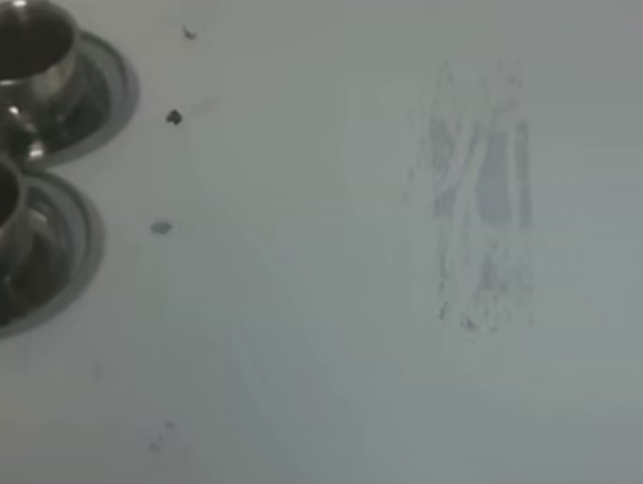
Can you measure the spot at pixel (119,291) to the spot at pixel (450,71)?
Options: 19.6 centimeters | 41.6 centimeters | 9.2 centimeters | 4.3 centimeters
19.6 centimeters
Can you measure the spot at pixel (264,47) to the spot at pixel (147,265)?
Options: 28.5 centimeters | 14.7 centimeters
14.7 centimeters
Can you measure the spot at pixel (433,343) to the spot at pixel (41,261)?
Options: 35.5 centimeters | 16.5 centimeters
16.5 centimeters
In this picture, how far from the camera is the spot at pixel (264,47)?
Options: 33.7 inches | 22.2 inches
22.2 inches
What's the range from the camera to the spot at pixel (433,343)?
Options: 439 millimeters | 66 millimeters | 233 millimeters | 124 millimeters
439 millimeters
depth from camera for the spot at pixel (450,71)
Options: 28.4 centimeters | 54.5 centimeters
54.5 centimeters
